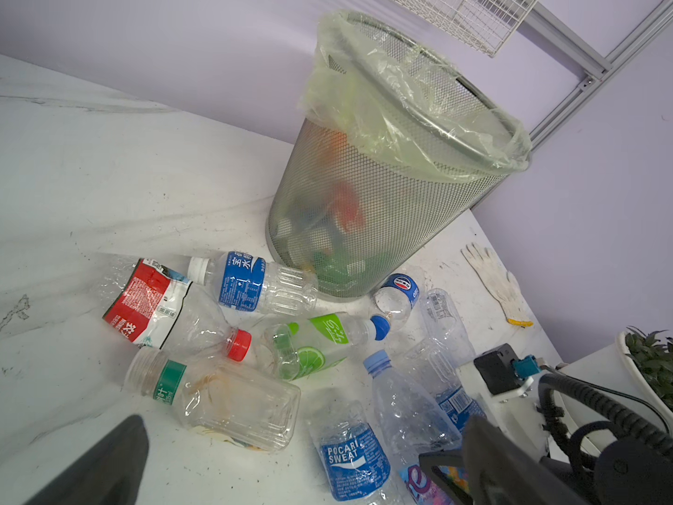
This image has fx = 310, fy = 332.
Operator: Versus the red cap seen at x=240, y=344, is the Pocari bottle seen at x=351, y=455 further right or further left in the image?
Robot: right
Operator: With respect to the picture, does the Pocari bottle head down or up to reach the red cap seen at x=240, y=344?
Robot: up
